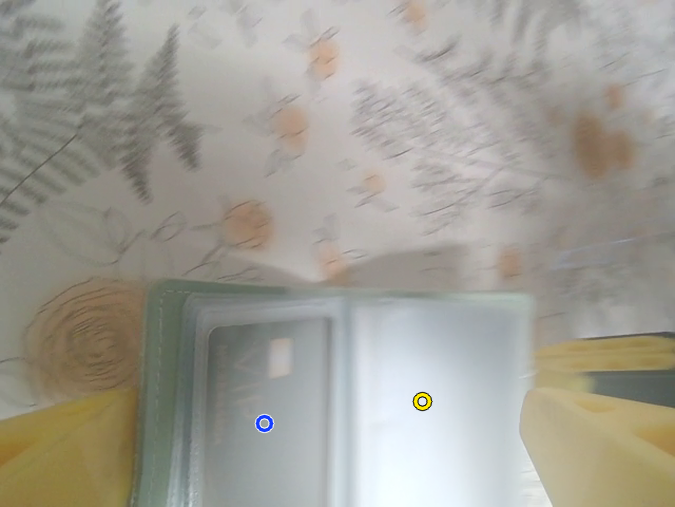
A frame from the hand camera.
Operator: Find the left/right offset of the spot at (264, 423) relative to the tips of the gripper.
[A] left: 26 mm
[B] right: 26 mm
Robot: A
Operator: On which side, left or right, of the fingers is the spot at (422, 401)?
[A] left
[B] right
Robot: B
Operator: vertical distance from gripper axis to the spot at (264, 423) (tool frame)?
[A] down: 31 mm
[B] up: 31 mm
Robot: A
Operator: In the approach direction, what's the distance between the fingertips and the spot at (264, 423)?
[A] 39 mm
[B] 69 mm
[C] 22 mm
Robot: C
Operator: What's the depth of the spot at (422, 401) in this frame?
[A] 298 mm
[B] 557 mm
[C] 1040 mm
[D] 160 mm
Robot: D
